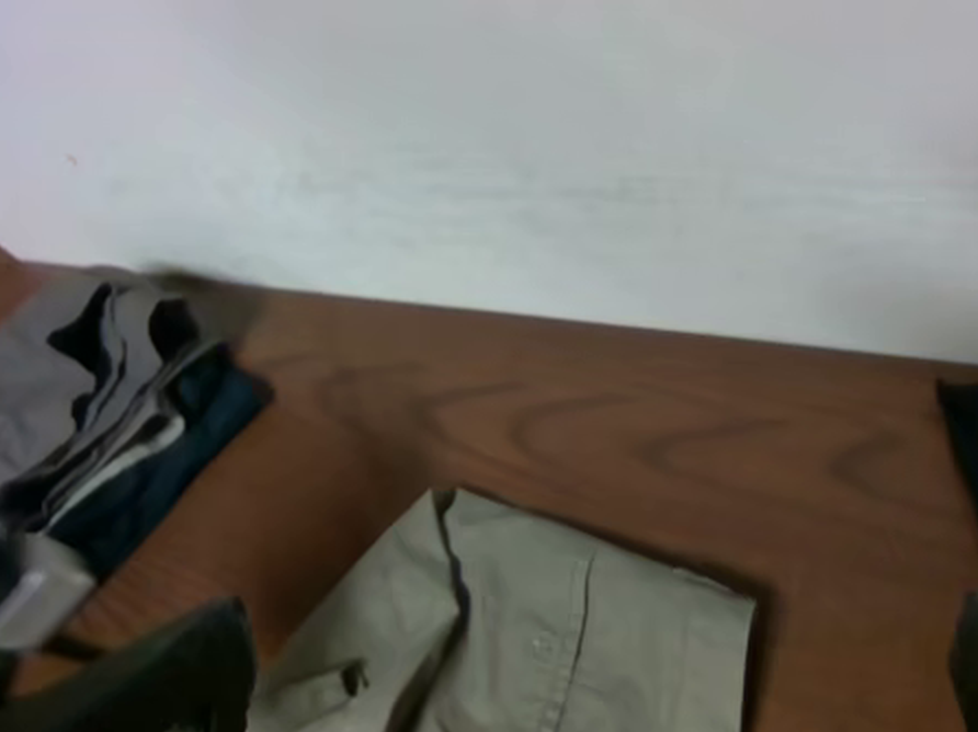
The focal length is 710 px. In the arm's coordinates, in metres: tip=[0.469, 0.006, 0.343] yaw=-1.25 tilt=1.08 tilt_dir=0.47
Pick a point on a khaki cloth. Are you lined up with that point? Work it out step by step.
Khaki cloth: pixel (512, 658)
Where the gripper would land, going straight down: below the picture
Gap right in the picture ≈ -0.158 m
Gap up in the picture ≈ 0.103 m
Picture right, in the arm's axes = (cos(yaw), sin(yaw)) = (cos(-1.25), sin(-1.25)) = (0.315, -0.949)
Picture up, in the arm's axes = (-sin(yaw), cos(yaw)) = (0.949, 0.315)
Move = gap right · picture right + gap up · picture up = -0.158 · (0.315, -0.949) + 0.103 · (0.949, 0.315) = (0.048, 0.182) m
Target = tip + move = (0.469, 0.006) + (0.048, 0.182) = (0.517, 0.188) m
Distance to move = √(0.048² + 0.182²) = 0.188 m
Lined up (within 0.02 m)? 0.188 ≥ 0.02, so no
